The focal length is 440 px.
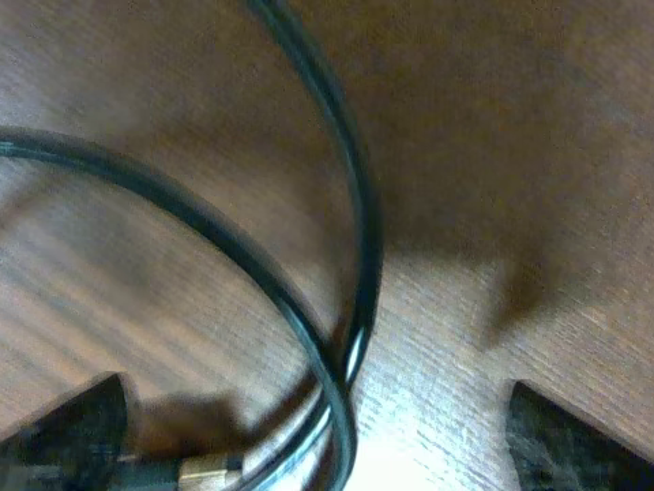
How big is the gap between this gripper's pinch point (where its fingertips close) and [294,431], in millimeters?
27

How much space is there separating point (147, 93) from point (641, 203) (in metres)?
0.12

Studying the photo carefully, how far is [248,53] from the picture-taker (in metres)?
0.10

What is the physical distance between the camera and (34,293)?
0.11 metres

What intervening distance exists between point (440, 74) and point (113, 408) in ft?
0.31

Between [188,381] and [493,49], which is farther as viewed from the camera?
[188,381]

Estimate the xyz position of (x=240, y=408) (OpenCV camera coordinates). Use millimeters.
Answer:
(-23, 43, 117)

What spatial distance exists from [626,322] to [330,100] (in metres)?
0.09

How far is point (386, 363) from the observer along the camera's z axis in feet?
0.37

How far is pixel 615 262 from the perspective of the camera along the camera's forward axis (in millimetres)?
104

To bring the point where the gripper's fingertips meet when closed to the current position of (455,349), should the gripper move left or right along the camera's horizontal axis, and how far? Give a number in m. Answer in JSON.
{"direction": "right", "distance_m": 0.034}

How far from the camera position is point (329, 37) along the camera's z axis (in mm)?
96

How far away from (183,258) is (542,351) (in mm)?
92

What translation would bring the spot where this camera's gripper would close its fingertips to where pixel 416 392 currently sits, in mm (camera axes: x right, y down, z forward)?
(24, 3, 18)

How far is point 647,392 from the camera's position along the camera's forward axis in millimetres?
111

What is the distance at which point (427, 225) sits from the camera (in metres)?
0.10

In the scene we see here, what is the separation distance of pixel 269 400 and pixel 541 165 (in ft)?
0.29

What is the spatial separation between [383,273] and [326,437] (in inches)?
1.83

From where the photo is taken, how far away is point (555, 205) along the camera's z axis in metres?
0.10

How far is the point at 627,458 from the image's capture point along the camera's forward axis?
0.208 ft

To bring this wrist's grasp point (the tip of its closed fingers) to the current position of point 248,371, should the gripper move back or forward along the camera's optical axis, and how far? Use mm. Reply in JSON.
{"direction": "forward", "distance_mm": 20}

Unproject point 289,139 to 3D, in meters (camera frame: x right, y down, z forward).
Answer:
(-0.009, -0.024, 0.101)

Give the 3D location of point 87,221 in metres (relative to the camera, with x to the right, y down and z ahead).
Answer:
(-0.059, -0.006, 0.108)
